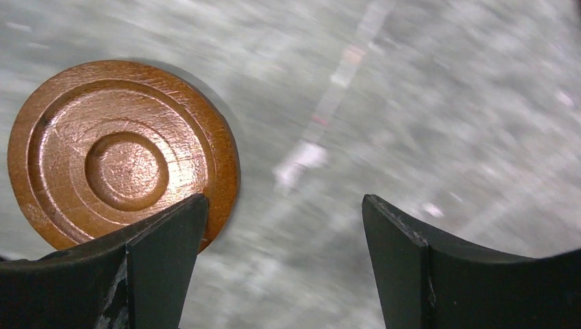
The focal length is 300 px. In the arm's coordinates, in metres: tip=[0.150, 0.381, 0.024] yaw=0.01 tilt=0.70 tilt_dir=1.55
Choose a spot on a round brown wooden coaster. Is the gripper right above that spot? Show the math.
Round brown wooden coaster: pixel (122, 145)
Going straight down, the gripper lands at: (284, 192)
Error right in the image: about -0.084 m
Error up in the image: about 0.027 m
Image right, in the arm's axes = (cos(yaw), sin(yaw)) = (cos(0.01), sin(0.01)) = (1.000, 0.010)
Image up, in the arm's axes = (-sin(yaw), cos(yaw)) = (-0.010, 1.000)
Move = error right * image right + error up * image up = -0.084 * (1.000, 0.010) + 0.027 * (-0.010, 1.000) = (-0.084, 0.026) m
Target = tip + move = (0.150, 0.381) + (-0.084, 0.026) = (0.066, 0.407) m
Length of the move = sqrt((-0.084)^2 + 0.026^2) = 0.088 m
Lined up (within 0.02 m)? 0.088 >= 0.02, so no
